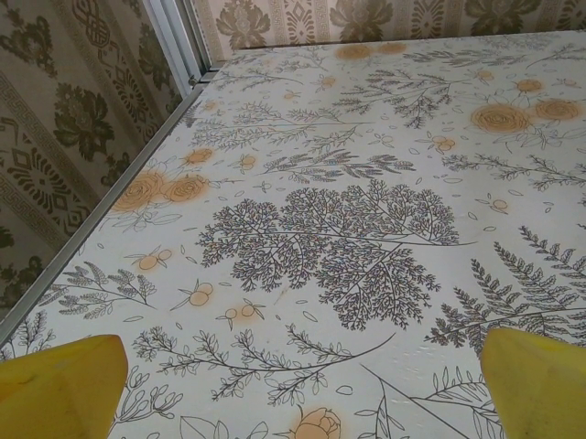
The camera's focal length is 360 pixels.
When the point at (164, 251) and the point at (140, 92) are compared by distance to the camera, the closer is the point at (164, 251).
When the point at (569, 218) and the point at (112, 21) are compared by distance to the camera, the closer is the point at (569, 218).
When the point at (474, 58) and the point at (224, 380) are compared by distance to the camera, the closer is the point at (224, 380).
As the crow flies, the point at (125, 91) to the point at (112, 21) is 6.7 cm.
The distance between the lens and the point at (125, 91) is 38.0 cm.
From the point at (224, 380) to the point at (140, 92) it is 35.2 cm.
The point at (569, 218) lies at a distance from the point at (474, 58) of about 20.8 cm.
